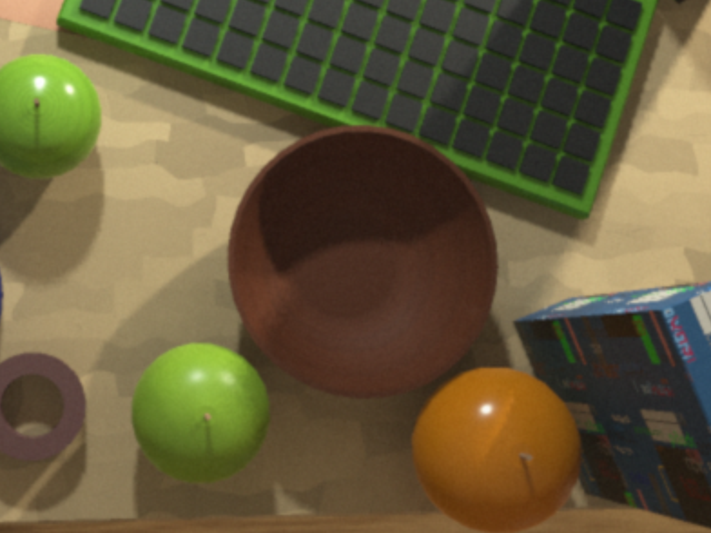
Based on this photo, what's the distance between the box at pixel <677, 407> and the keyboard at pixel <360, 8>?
Roughly 262 millimeters in a straight line.
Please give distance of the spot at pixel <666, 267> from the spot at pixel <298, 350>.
They're about 211 millimeters apart.
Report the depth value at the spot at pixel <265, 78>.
The depth is 636 millimeters.
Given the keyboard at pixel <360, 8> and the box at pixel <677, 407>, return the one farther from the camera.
The keyboard is the farther one.
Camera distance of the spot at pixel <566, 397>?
I'd estimate 639 millimeters.
